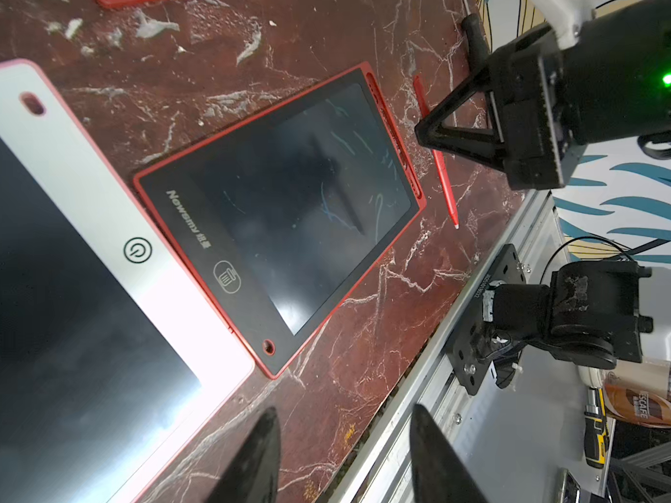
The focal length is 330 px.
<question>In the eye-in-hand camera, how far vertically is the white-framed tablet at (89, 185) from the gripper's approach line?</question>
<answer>up by 3.5 centimetres</answer>
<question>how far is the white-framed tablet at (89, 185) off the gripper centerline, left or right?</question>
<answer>left by 12.5 centimetres</answer>
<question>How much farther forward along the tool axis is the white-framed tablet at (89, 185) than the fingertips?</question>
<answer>9.1 centimetres</answer>
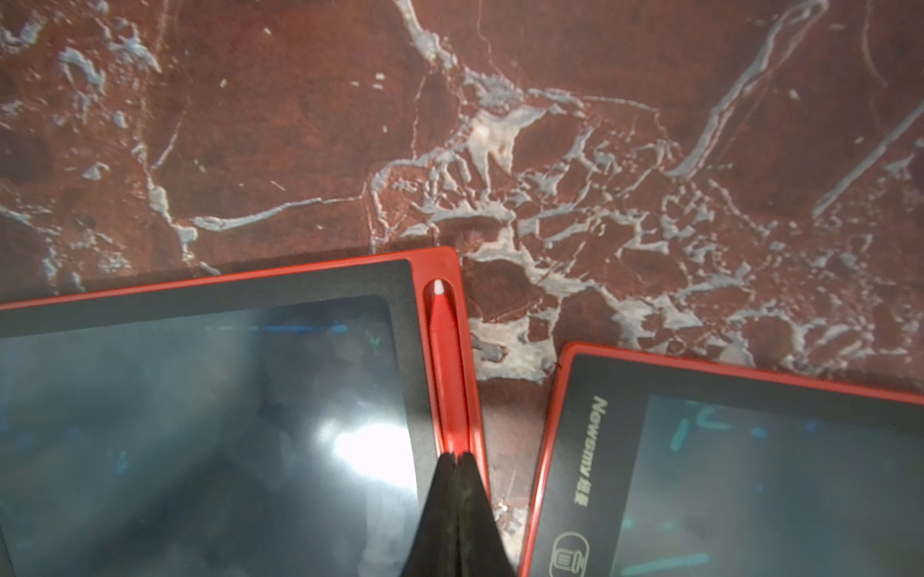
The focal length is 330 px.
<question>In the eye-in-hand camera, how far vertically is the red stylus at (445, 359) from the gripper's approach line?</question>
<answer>up by 2.0 centimetres</answer>
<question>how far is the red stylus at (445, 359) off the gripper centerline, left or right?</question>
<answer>left by 0.3 centimetres</answer>
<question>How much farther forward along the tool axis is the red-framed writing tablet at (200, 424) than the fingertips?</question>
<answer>2.1 centimetres</answer>
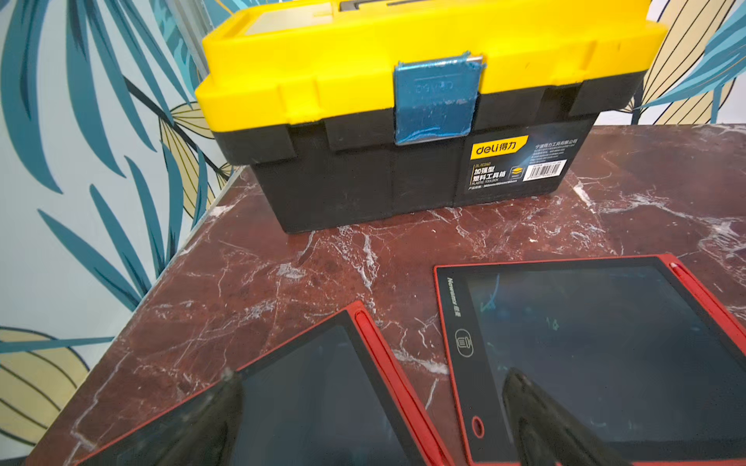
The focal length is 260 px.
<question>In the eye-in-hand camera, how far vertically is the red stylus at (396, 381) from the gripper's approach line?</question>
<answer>down by 9.1 centimetres</answer>
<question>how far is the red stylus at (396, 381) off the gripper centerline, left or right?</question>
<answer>right by 1.8 centimetres</answer>
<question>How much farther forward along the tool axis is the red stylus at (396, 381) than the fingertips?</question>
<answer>6.3 centimetres</answer>
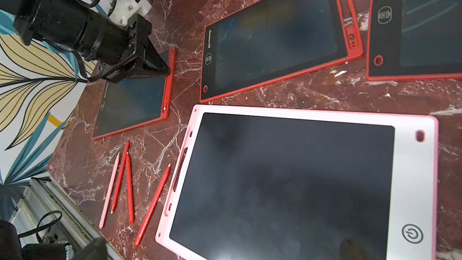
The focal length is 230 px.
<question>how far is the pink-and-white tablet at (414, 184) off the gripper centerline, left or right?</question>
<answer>right by 15.8 centimetres</answer>
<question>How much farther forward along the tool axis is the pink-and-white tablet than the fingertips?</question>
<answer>8.9 centimetres</answer>
